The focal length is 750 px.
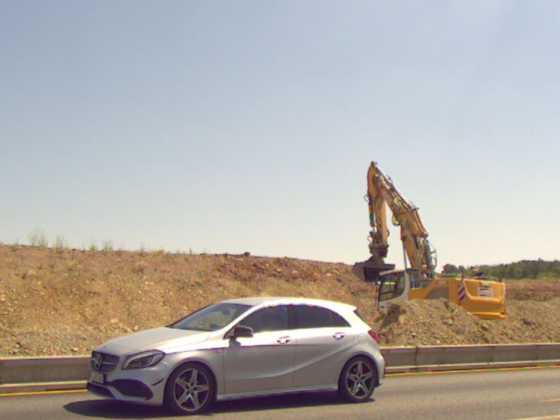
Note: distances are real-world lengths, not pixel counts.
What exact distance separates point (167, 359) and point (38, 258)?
108 feet

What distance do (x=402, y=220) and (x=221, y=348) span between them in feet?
82.1

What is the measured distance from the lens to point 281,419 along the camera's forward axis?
853 centimetres

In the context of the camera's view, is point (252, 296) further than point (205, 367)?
Yes

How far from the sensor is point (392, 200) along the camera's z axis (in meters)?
34.4

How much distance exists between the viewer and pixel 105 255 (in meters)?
43.4

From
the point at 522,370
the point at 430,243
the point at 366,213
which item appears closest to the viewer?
the point at 522,370

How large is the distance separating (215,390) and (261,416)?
3.00 feet

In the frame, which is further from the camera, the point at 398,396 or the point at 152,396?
the point at 398,396

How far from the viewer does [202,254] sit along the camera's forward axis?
4757cm

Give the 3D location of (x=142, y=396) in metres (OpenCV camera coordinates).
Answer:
(-1.84, 2.40, 9.83)

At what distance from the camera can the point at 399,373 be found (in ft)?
36.2

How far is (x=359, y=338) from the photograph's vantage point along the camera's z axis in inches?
422

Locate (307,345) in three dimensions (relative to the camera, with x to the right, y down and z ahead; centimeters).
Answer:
(38, 176, 1016)

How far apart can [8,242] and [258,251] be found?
16.5 m

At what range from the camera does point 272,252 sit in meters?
51.0

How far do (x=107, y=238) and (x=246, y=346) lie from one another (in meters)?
36.5

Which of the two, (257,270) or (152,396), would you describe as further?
(257,270)

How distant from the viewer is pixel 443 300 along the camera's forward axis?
24799 mm

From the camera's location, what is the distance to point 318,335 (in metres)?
10.3

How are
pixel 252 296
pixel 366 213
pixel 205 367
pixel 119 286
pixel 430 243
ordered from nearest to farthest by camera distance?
1. pixel 205 367
2. pixel 430 243
3. pixel 366 213
4. pixel 119 286
5. pixel 252 296

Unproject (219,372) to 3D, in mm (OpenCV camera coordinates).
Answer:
(-759, 1964, 9309)

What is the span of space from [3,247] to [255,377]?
3393cm
